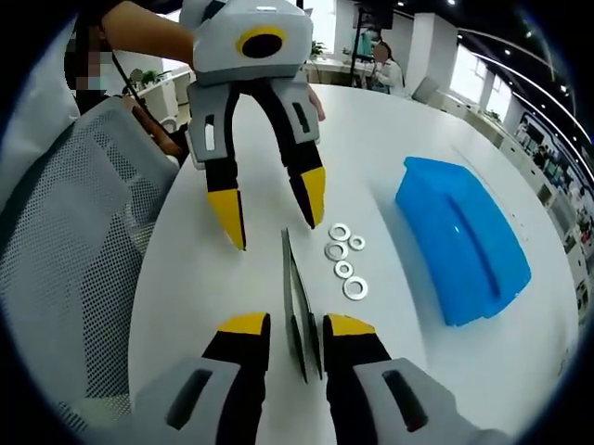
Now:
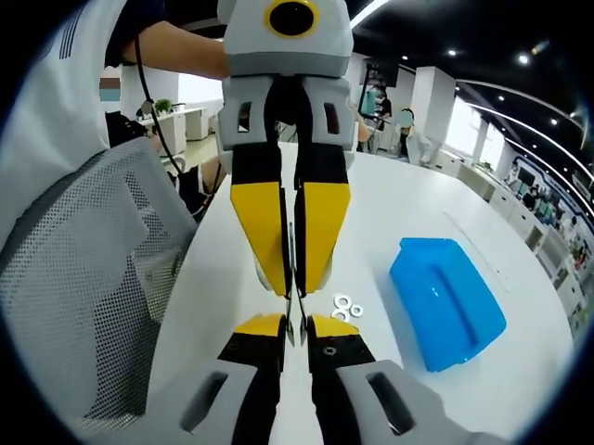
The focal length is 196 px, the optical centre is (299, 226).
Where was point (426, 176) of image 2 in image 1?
[430, 114]
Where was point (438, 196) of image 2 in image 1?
[445, 131]
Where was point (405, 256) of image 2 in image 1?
[412, 178]
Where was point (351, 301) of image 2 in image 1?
[350, 231]
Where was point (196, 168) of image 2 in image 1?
[185, 125]
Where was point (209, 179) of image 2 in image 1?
hidden
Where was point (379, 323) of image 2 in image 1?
[386, 259]
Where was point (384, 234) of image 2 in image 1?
[387, 160]
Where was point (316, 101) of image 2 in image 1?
moved
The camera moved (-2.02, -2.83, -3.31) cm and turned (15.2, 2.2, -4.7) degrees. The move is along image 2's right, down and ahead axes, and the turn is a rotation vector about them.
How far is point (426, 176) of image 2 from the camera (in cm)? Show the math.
In image 1: (430, 114)
Lens distortion: too large to triangulate
Depth by eye: about 68.7 cm
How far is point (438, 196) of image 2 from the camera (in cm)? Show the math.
In image 1: (445, 131)
Lens distortion: too large to triangulate
Depth by eye: about 52.6 cm
